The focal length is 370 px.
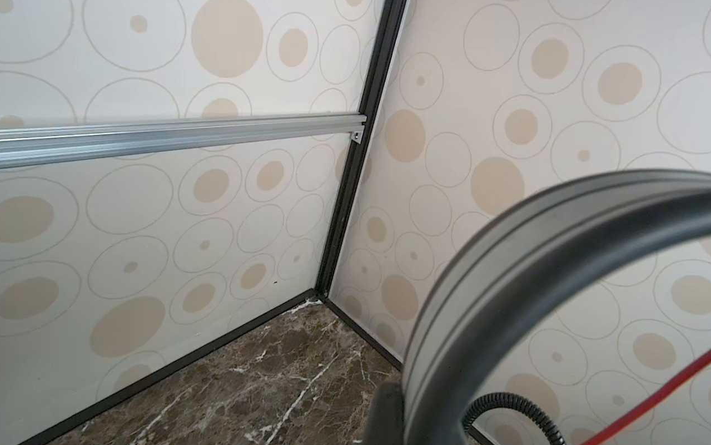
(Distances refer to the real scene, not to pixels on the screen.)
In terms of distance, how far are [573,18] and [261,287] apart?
2.534 feet

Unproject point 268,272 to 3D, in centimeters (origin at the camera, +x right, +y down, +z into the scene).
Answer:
(-18.2, 9.9, 86.3)

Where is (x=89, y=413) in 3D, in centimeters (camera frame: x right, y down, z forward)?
(-40.5, 27.3, 67.4)

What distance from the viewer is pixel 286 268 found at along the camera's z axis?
907 mm

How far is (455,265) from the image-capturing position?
0.087 m

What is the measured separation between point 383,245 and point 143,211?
47.5 centimetres

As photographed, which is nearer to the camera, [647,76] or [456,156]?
[647,76]

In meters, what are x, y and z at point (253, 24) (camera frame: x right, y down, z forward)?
(-0.143, -0.269, 0.546)

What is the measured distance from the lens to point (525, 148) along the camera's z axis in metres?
0.612

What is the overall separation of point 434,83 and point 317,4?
25.0cm

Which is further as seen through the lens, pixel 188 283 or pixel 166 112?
pixel 188 283

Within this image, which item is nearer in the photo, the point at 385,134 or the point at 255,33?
the point at 255,33

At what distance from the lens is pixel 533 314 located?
0.193 feet

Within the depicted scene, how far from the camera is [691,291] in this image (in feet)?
1.635

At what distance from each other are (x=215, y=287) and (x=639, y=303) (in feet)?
2.457

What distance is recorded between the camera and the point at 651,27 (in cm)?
45.3

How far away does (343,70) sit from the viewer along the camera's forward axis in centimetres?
71.6

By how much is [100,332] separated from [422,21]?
28.61 inches

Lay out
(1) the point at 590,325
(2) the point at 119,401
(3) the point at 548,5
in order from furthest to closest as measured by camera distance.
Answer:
(2) the point at 119,401
(1) the point at 590,325
(3) the point at 548,5

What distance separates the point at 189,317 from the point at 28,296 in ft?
0.841

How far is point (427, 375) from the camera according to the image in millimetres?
68

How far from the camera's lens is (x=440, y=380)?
6.4cm

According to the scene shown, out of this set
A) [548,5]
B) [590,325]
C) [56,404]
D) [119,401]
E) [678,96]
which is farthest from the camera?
[119,401]
